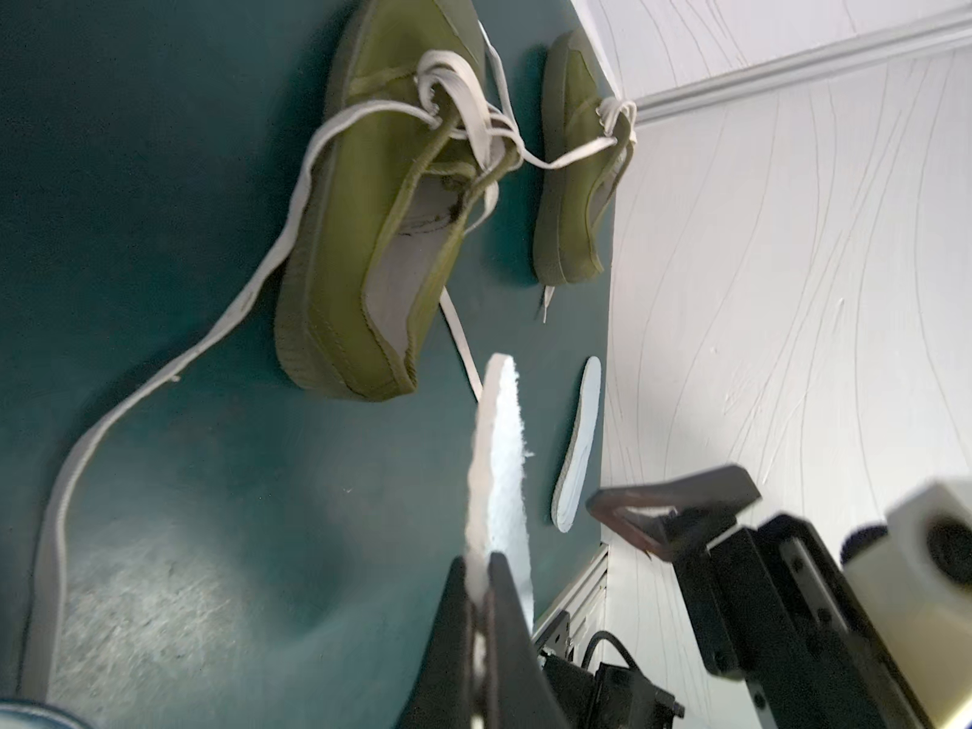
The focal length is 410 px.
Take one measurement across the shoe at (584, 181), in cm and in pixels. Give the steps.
True size ≈ 25.2 cm
Endpoints: (579, 280), (592, 50)
Apparent size = √((592 - 579)² + (280 - 50)²) = 230 px
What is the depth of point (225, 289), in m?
0.183
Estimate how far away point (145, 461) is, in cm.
16.1
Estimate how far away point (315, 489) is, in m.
0.226
